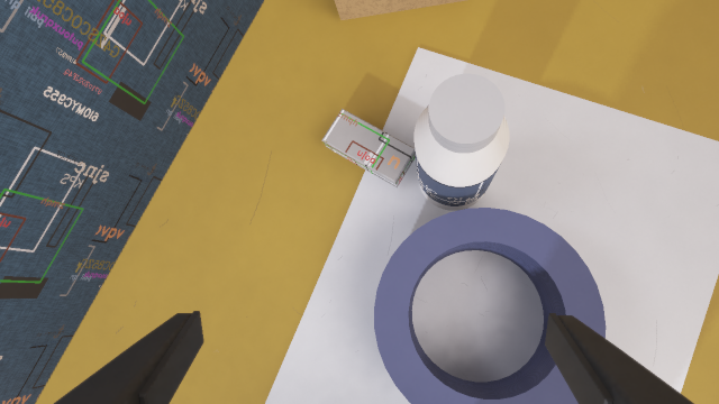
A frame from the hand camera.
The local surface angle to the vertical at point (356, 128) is 90°.
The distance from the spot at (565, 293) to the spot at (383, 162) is 5 inches.
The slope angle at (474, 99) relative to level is 0°.
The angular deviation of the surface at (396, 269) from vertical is 90°.
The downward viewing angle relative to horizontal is 76°.
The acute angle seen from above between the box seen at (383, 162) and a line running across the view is 32°.
